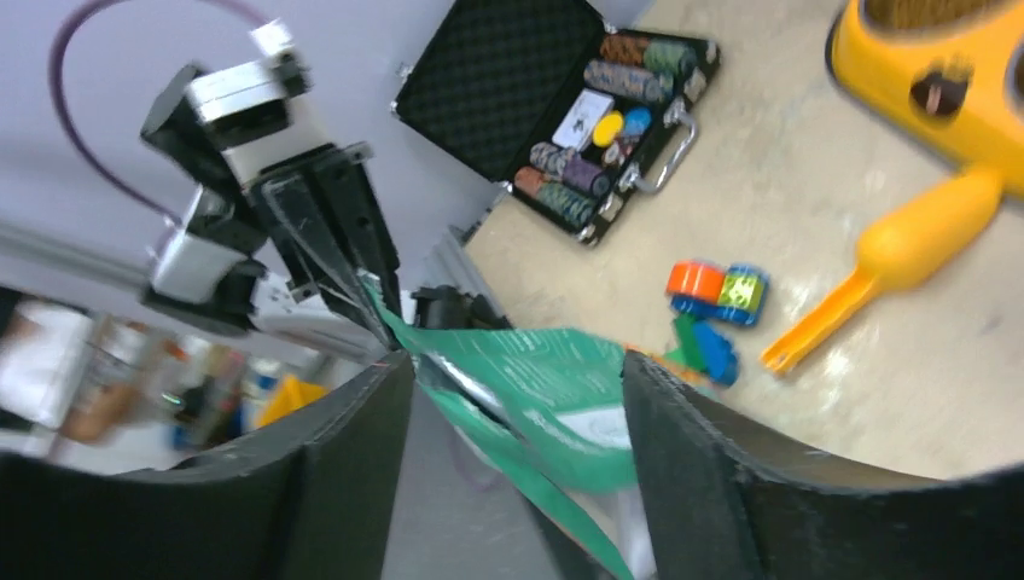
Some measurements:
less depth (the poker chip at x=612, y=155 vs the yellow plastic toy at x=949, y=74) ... The yellow plastic toy
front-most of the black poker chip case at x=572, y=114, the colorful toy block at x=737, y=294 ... The colorful toy block
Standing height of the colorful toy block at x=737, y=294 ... 0.052 metres
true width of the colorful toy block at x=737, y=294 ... 0.050 metres
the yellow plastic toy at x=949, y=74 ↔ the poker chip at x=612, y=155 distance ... 0.365 metres
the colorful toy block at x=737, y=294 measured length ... 0.092 metres
